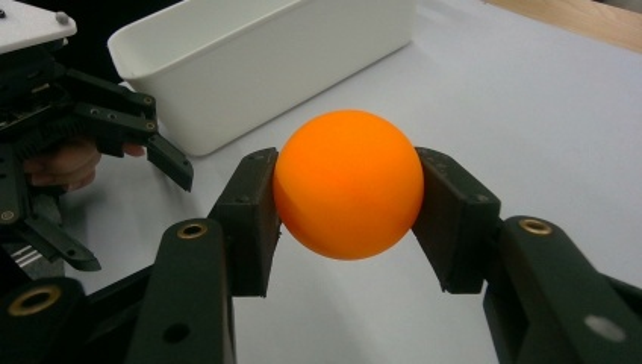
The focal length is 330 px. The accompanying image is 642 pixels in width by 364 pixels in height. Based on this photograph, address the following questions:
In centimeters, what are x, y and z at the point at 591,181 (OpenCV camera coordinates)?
(18.3, -0.1, 21.9)

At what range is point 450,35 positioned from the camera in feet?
1.165

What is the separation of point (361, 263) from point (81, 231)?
0.242 meters

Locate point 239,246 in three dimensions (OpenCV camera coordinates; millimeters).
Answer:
(-18, 14, 73)

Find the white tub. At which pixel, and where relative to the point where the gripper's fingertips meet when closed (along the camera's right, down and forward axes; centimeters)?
(229, 99), offset (-8.5, -7.8, 16.2)

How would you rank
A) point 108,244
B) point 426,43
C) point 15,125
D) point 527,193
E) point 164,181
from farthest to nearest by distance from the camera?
point 426,43, point 164,181, point 108,244, point 527,193, point 15,125

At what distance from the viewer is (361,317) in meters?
0.193

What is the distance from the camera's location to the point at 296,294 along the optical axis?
0.209 m

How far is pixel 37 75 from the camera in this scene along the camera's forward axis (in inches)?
7.57

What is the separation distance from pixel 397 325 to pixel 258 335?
0.083 metres

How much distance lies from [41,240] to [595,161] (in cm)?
34.7

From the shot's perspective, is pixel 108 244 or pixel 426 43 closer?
pixel 108 244

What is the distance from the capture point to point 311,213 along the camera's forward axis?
0.078m

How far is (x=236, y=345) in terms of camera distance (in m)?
0.197

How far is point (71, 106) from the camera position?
20.8cm

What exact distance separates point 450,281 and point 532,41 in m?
0.344

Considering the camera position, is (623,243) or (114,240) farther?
(114,240)

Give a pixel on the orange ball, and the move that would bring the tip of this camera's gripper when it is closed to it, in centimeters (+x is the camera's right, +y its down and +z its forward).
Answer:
[349,182], offset (-0.2, -0.8, -3.7)

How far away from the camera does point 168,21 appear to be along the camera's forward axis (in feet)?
0.976
